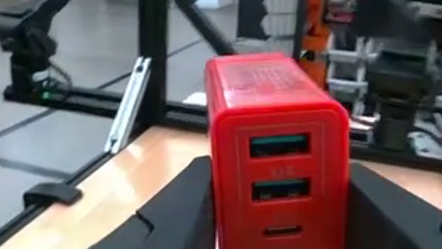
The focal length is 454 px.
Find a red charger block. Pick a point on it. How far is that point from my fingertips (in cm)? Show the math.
Where the fingertips would meet: at (273, 176), depth ≈ 10.9 cm
Red charger block: at (276, 175), depth ≈ 8.8 cm
Ahead = object depth - fingertip depth = 8.8 - 10.9 = -2.1 cm
Right of the fingertips ≈ -0.2 cm
Down from the fingertips ≈ -0.4 cm
Straight-line distance = √(ahead² + right² + down²) = √((-2.1)² + (-0.2)² + (-0.4)²) = 2.1 cm
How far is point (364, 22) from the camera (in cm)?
40.0
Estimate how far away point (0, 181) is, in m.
2.176
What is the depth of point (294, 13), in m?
2.753
